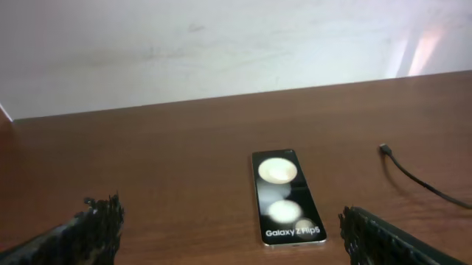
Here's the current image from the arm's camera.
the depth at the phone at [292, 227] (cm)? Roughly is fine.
27
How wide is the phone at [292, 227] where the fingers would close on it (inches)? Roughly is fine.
3
